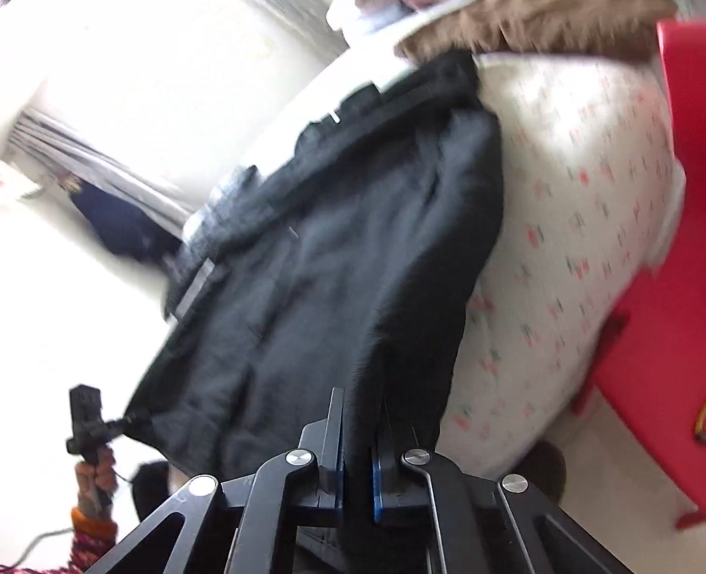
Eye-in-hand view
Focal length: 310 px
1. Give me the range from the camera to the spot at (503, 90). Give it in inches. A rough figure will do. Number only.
13
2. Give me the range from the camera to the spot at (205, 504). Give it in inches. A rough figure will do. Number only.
2
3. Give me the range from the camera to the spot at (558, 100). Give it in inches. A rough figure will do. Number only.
10
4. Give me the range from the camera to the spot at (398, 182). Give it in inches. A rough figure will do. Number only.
13
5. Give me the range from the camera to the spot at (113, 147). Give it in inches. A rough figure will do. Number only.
73
